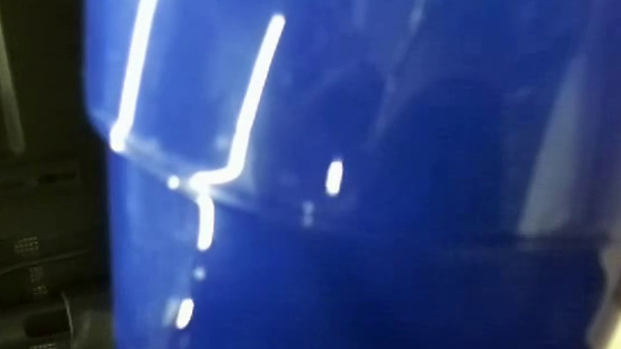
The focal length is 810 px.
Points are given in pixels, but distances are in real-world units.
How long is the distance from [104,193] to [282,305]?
955 mm

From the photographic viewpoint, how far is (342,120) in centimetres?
8.6

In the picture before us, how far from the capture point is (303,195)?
9.0 centimetres

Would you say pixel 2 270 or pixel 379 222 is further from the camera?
pixel 2 270

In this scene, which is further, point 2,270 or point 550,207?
point 2,270

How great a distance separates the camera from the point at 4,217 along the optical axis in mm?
957

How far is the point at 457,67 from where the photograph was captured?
83 mm

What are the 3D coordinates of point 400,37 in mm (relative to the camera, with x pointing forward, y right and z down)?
(82, 8, -13)

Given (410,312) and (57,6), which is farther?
(57,6)

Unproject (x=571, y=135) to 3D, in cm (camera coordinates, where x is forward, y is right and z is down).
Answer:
(8.8, 2.5, -0.4)

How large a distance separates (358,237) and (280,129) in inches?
0.60

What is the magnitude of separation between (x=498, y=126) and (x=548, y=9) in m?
0.012

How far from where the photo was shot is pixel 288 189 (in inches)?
3.57

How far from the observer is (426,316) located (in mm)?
99

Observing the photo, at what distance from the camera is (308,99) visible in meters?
0.086

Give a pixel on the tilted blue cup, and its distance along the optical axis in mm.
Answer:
[383,236], 92 mm

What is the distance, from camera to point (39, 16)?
988mm

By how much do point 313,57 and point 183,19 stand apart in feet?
0.049
